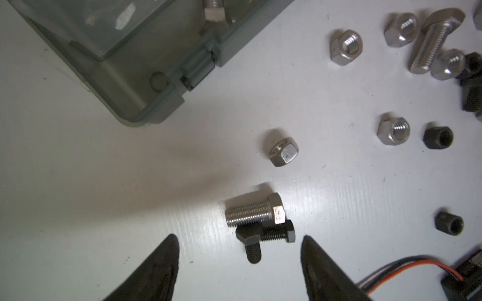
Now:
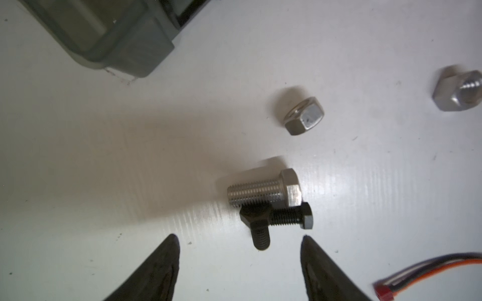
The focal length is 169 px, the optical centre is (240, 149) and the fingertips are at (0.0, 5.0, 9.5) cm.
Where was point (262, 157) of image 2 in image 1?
[253, 183]
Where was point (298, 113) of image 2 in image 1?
[280, 150]
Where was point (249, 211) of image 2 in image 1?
[243, 229]
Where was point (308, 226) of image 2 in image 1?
[291, 240]
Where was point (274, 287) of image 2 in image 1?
[266, 298]
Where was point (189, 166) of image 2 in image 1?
[193, 193]
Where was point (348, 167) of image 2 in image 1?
[321, 189]
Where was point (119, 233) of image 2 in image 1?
[126, 256]
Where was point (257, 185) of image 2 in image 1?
[250, 207]
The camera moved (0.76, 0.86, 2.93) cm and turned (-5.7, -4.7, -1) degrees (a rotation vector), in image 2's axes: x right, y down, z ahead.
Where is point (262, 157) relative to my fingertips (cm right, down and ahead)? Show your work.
Match in image 1: (253, 183)
Lens distortion: small
Without the rotation = (253, 183) rotated by (5.7, 4.7, 1) degrees = (266, 166)
Shift in y = 166 - 157 = 9 px, too small to triangulate
Estimated depth: about 12.4 cm
Right of the camera = (x - centre x) * depth / focal length = (262 - 240) * 12.4 / 169 = 1.6 cm
Down from the camera = (y - centre y) * depth / focal length = (157 - 149) * 12.4 / 169 = 0.6 cm
From the fingertips = (right, down, depth) - fingertips = (1.6, 0.6, 12.4) - (0.0, 5.0, 9.5) = (1.6, -4.4, 2.9) cm
Would closing now pinch that exact spot? no
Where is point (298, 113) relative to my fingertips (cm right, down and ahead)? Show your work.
Match in image 1: (280, 150)
Lens distortion: small, but non-square pixels can throw off triangulation
Estimated depth: about 10.1 cm
Right of the camera = (x - centre x) * depth / focal length = (298 - 240) * 10.1 / 169 = 3.5 cm
Down from the camera = (y - centre y) * depth / focal length = (113 - 149) * 10.1 / 169 = -2.2 cm
From the fingertips = (right, down, depth) - fingertips = (3.5, -2.2, 10.1) - (0.0, 5.0, 9.5) = (3.5, -7.2, 0.6) cm
Would closing now pinch that exact spot? no
